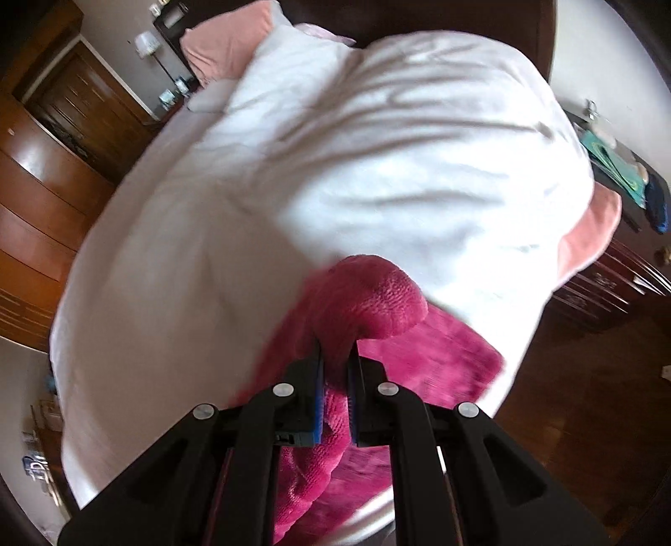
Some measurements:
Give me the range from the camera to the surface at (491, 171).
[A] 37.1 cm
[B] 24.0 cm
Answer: B
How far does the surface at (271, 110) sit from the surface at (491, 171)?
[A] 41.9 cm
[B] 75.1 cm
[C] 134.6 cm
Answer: A
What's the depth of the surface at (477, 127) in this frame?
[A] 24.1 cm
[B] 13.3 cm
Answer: A
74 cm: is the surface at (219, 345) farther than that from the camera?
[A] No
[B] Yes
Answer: A
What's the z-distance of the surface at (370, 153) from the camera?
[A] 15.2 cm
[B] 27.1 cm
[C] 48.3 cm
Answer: B
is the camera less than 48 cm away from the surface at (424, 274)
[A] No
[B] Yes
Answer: B
